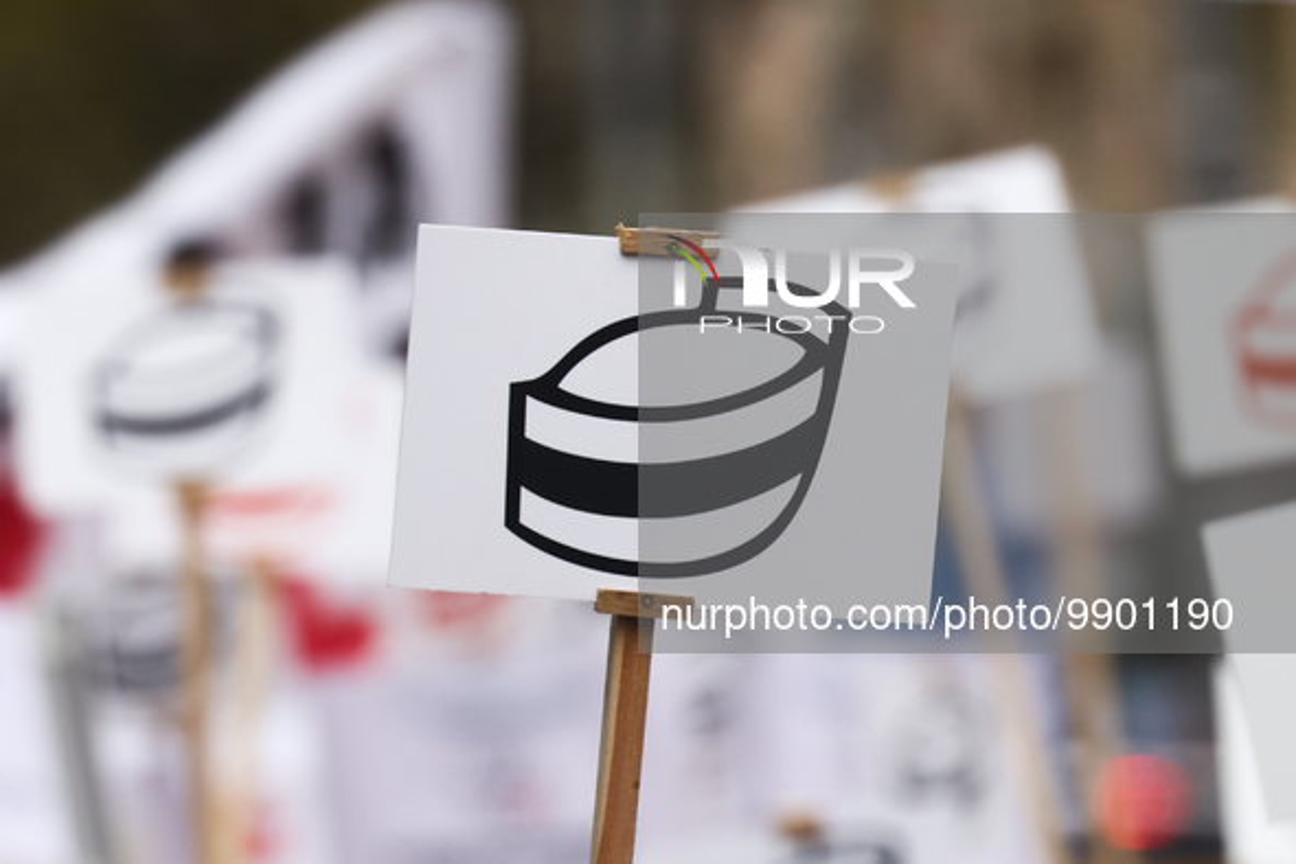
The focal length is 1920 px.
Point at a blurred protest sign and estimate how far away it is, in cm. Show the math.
Location: (632, 468)
Opposite edges: (408, 406), (939, 450)
Span in pixels = sqrt((939 - 408)^2 + (450 - 406)^2) = 533 px
Actual span ≈ 41.0 cm
Distance from the camera = focal length * actual span / span in pixels = 1920 * 41.0 / 533 = 147.7 cm
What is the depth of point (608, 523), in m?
1.493
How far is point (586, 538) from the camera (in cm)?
149.2
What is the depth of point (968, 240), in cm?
222.2
